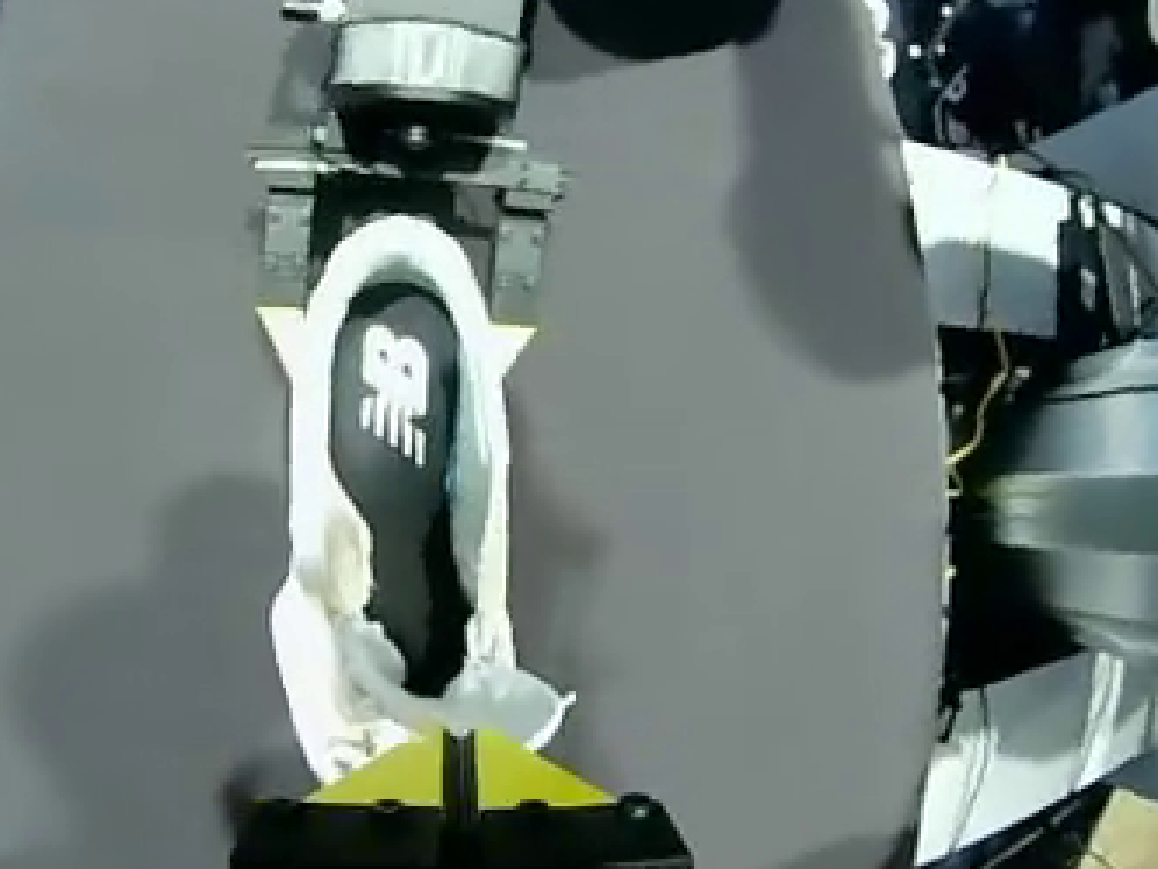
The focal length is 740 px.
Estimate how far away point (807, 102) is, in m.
0.41
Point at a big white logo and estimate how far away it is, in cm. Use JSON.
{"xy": [392, 410], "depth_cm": 32.1}
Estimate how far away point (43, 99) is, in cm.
33.1
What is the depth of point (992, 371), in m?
0.70
